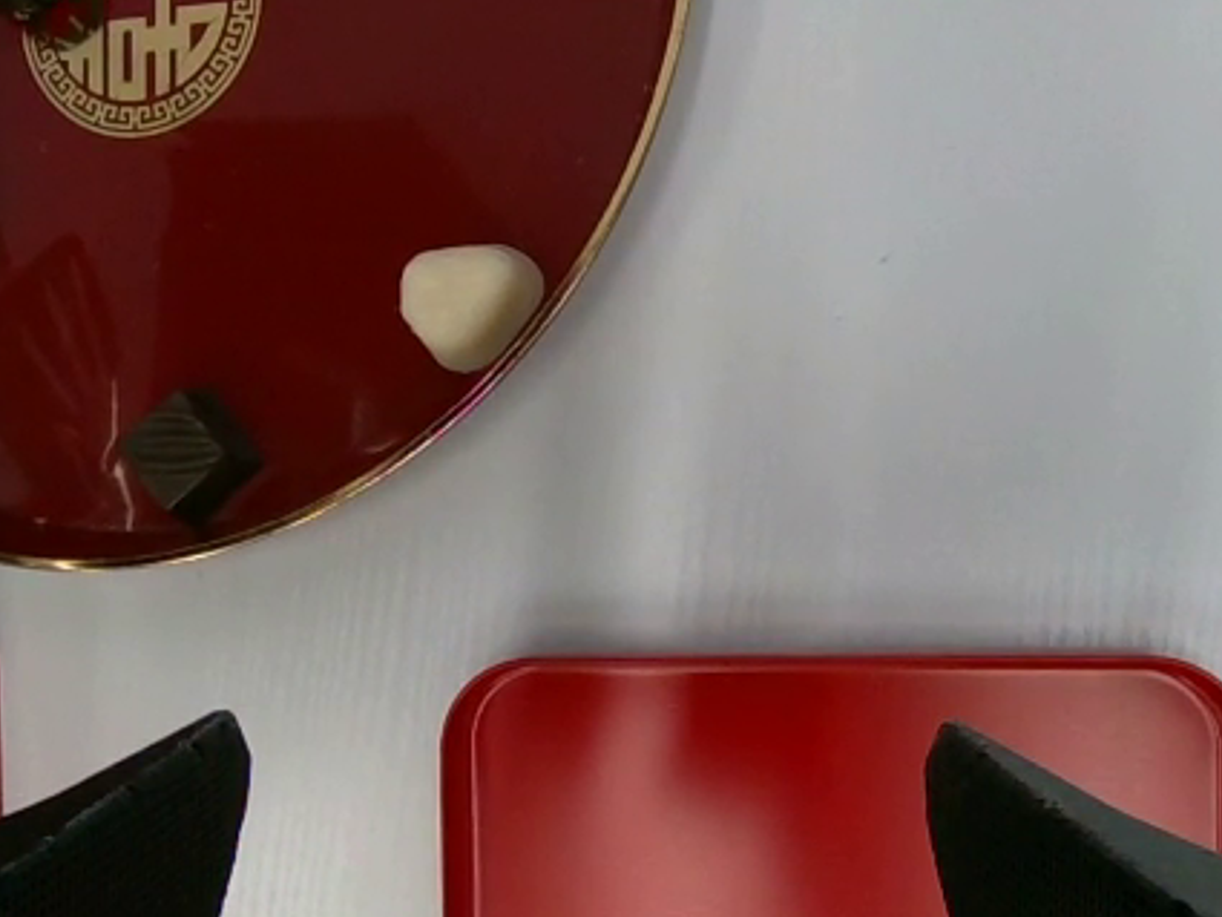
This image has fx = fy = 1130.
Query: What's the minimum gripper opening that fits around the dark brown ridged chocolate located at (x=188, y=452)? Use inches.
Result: I'd say 1.1 in.
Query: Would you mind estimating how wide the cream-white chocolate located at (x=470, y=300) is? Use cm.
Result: Looks like 3.1 cm.
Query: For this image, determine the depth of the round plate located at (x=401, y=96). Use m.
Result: It's about 0.280 m away.
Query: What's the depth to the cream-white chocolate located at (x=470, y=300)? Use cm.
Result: The depth is 26.3 cm.
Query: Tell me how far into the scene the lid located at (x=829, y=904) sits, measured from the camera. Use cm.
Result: Maybe 26.7 cm.
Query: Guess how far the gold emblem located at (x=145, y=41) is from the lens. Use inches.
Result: Approximately 11.6 in.
